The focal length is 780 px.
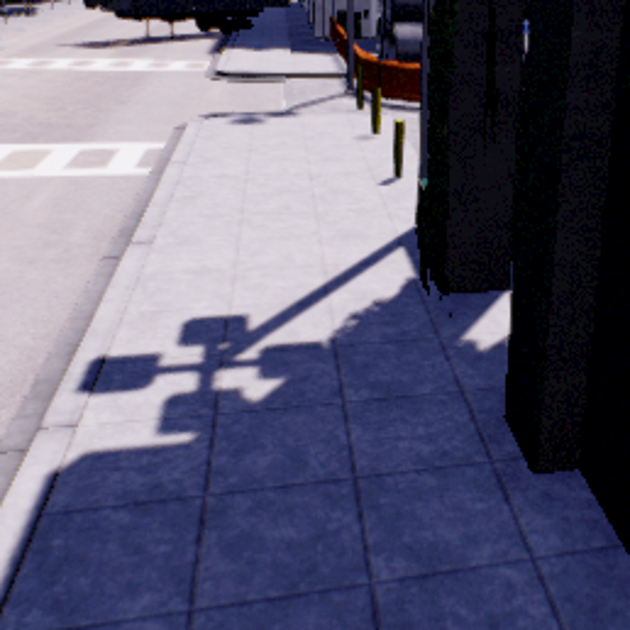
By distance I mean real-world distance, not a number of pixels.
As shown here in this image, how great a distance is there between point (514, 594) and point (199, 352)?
15.9 feet

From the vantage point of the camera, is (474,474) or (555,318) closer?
(555,318)

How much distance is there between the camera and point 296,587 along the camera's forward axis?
6.17 metres

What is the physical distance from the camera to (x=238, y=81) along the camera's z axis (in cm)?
2851

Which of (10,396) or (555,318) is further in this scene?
(10,396)

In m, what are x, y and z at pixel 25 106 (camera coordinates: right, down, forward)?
(-8.04, -6.16, 24.26)

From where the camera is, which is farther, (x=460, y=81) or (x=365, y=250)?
(x=365, y=250)

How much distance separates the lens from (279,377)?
8.91m

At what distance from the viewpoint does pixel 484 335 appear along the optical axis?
949 cm

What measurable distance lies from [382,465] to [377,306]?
11.1 feet

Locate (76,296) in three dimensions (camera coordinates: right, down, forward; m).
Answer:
(-3.11, -0.34, 11.78)

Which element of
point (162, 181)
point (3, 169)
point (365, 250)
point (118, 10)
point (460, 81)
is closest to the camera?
point (460, 81)

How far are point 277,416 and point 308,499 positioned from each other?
52.9 inches

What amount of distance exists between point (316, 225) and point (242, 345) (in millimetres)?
4258

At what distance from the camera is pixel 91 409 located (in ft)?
28.2

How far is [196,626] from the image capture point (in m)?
5.96

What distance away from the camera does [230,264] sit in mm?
11915

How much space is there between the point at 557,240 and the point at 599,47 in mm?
1570

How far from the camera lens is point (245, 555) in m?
6.52

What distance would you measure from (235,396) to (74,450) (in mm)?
1524

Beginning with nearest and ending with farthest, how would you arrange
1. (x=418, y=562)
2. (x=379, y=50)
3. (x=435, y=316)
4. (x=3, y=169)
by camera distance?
(x=418, y=562)
(x=435, y=316)
(x=3, y=169)
(x=379, y=50)

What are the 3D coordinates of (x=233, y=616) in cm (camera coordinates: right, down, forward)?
(-48, 204, 599)

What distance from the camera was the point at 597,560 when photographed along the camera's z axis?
19.9ft
